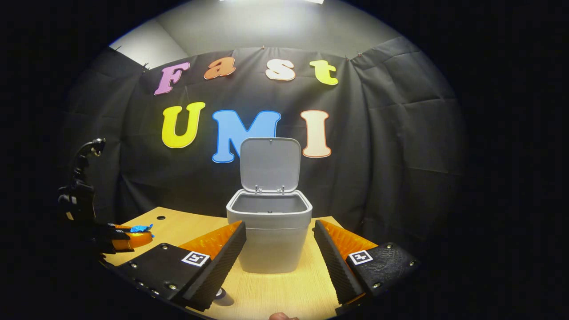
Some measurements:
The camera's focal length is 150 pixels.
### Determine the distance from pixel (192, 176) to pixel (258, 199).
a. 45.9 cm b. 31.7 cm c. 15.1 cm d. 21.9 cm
a

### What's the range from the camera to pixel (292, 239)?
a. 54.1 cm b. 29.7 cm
b

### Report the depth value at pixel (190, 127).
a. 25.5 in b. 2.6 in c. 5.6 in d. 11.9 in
a

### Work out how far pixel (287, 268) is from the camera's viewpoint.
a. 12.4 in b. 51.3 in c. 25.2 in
a

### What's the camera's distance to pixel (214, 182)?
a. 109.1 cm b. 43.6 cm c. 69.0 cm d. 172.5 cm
c

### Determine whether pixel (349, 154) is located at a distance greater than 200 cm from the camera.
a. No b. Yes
a

